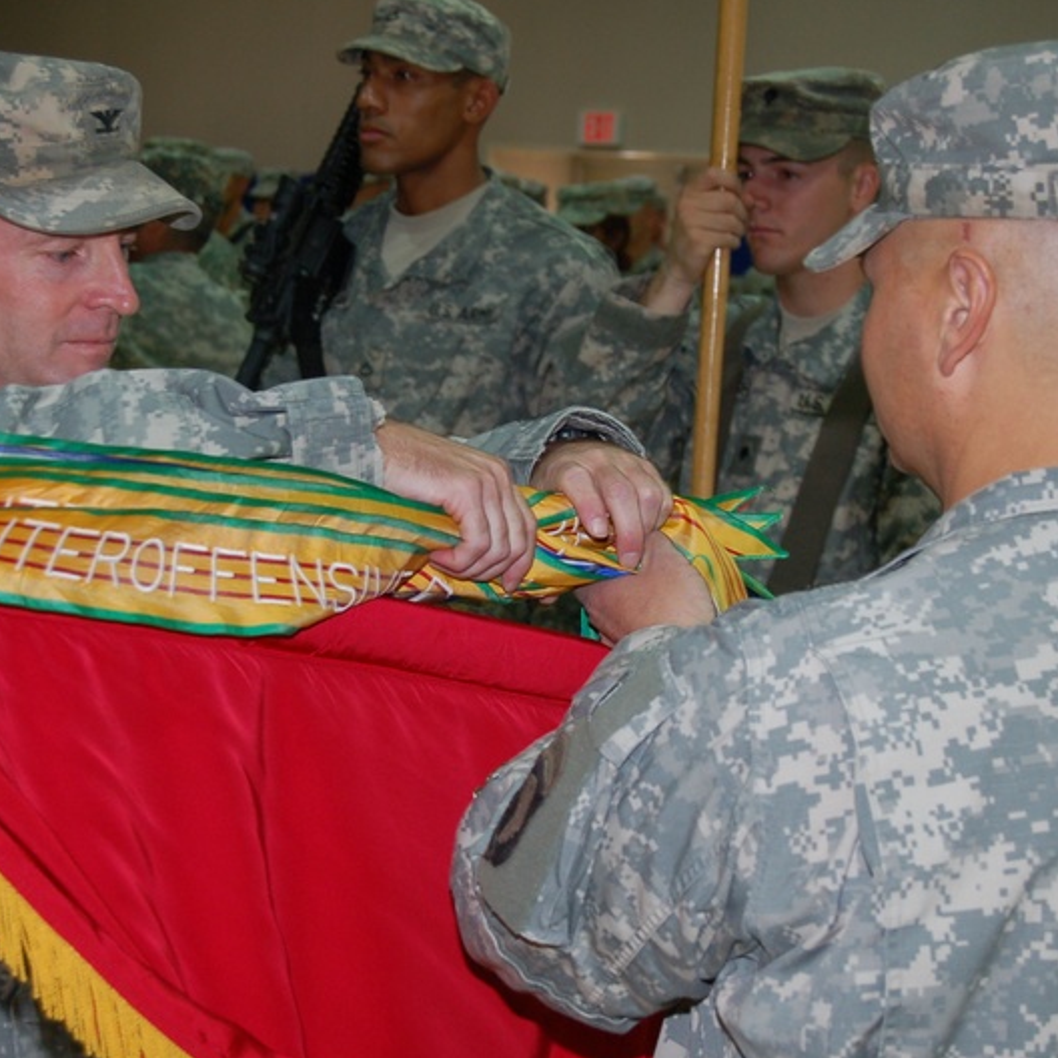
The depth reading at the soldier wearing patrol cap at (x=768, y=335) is 394 centimetres.
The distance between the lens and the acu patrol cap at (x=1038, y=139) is 213 centimetres.
